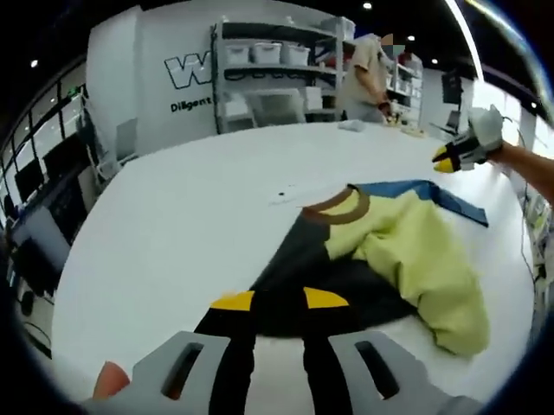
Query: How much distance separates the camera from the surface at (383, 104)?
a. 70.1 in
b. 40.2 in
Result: b
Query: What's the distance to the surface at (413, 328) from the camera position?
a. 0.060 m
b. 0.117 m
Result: b
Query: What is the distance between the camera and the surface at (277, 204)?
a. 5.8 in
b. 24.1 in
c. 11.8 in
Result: c
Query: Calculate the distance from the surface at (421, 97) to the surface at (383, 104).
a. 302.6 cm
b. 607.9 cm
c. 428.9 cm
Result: c
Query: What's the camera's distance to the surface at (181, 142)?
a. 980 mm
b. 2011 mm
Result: b
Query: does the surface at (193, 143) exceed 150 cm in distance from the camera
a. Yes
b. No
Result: b
